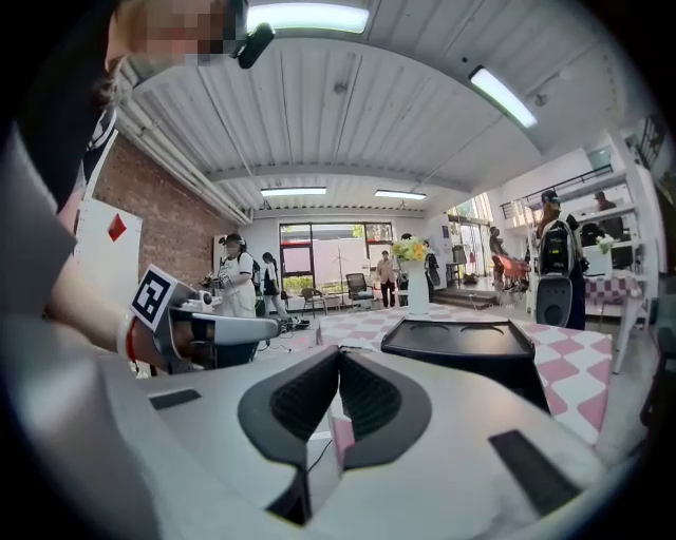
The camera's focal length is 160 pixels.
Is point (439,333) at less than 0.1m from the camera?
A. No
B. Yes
A.
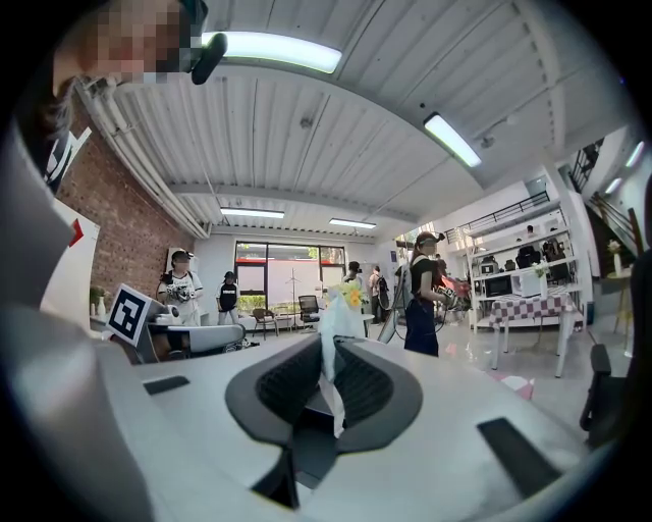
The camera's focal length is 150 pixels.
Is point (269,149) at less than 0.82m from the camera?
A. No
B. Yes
A.
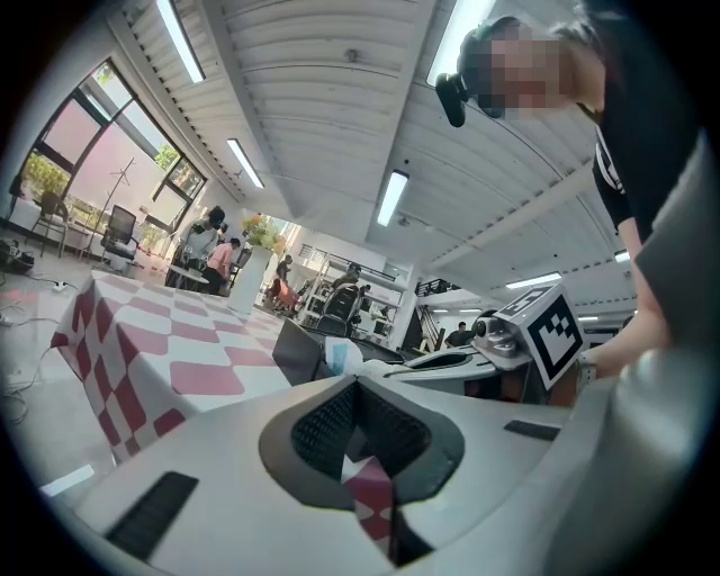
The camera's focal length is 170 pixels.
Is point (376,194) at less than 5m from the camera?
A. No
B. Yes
B.
